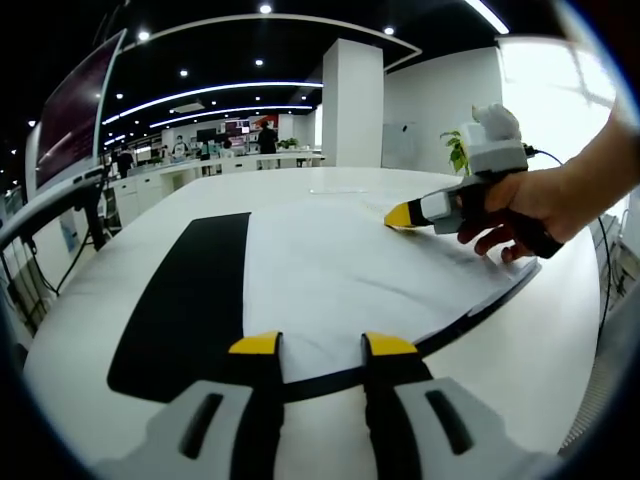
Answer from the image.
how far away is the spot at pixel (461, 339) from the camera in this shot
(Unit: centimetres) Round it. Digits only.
11
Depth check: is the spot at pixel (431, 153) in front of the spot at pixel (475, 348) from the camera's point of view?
No.
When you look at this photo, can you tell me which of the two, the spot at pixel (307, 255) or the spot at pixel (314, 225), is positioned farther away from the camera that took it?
spot at pixel (314, 225)
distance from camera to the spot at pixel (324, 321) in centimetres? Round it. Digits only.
13
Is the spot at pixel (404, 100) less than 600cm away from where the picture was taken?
Yes.
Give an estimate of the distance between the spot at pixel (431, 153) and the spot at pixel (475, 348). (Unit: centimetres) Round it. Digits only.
320
